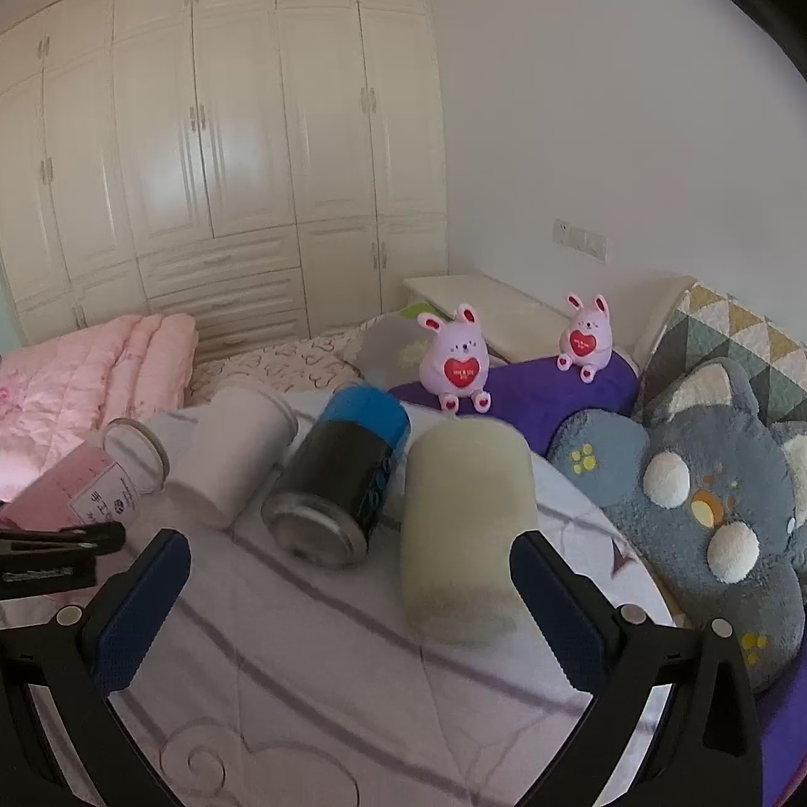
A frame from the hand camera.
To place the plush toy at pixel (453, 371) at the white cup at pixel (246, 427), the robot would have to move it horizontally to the left in the image.
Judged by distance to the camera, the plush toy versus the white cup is farther.
